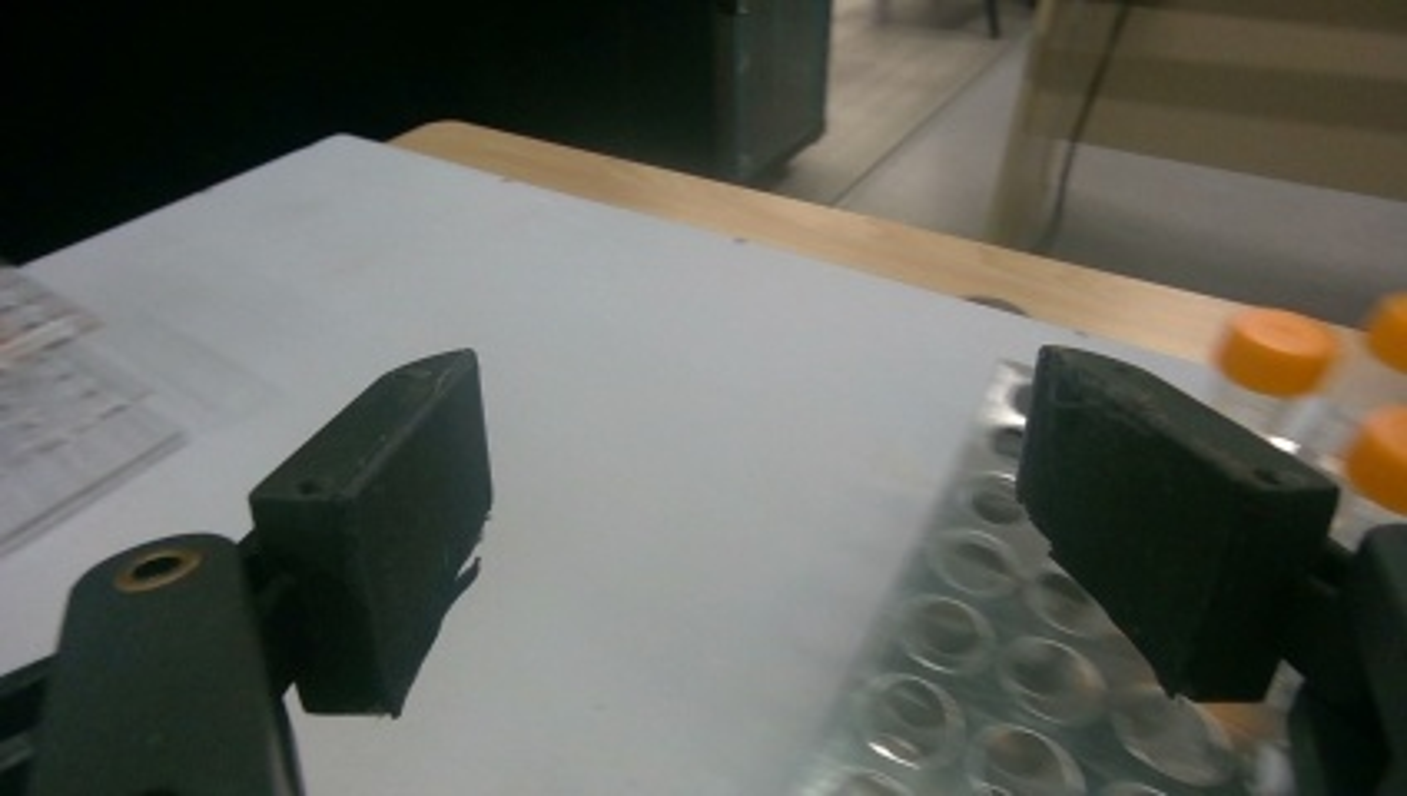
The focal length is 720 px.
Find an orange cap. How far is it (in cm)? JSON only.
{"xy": [1275, 353], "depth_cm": 15.3}
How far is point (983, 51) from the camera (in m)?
2.923
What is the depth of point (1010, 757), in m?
0.148
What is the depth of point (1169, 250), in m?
1.700
